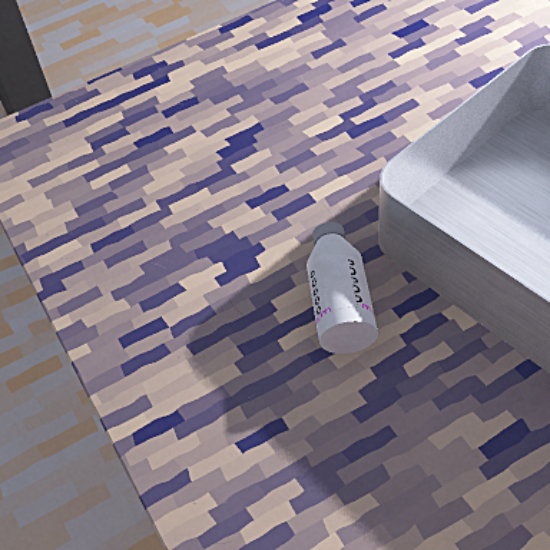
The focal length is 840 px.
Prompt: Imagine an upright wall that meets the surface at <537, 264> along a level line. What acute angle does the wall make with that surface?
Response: 90 degrees

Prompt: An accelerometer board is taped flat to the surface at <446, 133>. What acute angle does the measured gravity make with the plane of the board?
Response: 0 degrees

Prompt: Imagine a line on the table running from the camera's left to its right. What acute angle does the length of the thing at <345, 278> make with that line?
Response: 84 degrees

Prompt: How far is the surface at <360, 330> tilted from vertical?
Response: 0 degrees

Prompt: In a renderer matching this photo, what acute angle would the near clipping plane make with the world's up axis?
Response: 53 degrees

